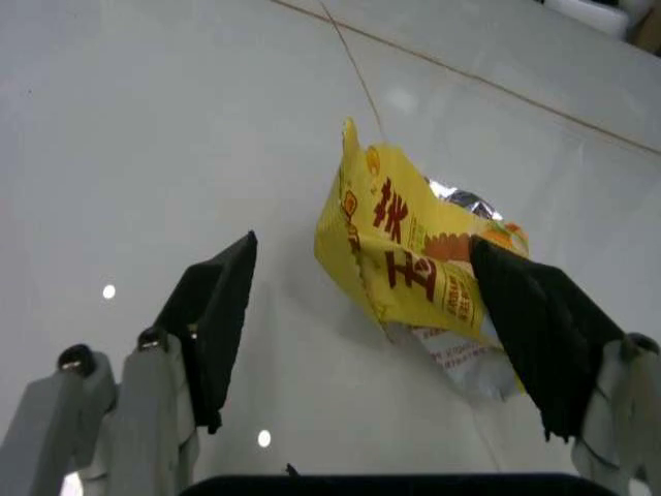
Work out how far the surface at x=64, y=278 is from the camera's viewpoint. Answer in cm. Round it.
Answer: Around 12 centimetres.
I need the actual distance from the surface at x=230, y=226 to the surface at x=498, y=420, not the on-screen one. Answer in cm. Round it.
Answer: Around 12 centimetres.
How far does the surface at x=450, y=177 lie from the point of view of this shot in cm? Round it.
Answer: Around 19 centimetres.
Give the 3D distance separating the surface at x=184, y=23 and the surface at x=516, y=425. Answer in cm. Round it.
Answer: Around 25 centimetres.
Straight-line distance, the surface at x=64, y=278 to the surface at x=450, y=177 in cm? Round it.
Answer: Around 18 centimetres.
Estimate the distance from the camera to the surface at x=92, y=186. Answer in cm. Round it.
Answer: Around 14 centimetres.
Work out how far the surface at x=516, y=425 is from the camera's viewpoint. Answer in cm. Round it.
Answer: Around 12 centimetres.
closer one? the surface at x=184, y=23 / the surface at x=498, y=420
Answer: The surface at x=498, y=420.
